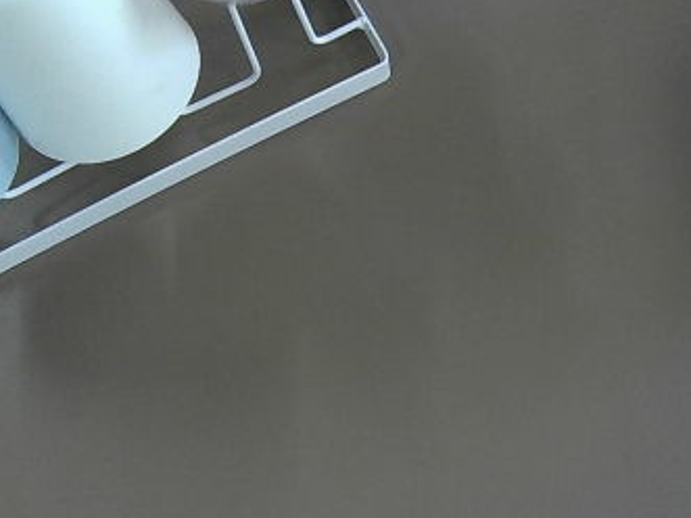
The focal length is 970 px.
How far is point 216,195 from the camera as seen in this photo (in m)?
0.405

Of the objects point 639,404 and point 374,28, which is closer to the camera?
point 639,404

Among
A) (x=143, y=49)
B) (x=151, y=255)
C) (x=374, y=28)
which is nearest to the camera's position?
(x=143, y=49)

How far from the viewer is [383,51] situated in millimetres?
415

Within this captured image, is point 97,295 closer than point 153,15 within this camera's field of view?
No

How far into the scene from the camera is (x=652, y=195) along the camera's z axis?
1.319 ft

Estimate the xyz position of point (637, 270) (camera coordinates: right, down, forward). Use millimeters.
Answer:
(120, 5, 392)

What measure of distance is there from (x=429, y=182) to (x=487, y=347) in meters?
0.074

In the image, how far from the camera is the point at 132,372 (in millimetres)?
381

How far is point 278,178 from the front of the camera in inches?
16.01

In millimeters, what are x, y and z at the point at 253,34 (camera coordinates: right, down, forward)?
(-39, -97, 428)

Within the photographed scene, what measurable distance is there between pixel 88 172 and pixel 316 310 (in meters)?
0.111

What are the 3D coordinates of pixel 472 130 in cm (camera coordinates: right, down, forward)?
(5.4, -5.4, 41.2)

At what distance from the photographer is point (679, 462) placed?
36.6cm

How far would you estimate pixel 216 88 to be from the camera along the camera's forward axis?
1.381 feet

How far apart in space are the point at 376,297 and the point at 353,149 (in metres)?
0.066

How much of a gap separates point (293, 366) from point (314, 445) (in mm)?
32

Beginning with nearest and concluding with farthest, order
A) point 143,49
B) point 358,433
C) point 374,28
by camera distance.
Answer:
point 143,49, point 358,433, point 374,28

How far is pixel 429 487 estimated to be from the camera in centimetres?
36.5

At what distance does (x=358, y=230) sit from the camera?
1.308 feet

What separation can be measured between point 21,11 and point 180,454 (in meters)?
0.176

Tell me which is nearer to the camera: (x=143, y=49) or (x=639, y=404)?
(x=143, y=49)

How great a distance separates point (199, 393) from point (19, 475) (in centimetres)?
7.3
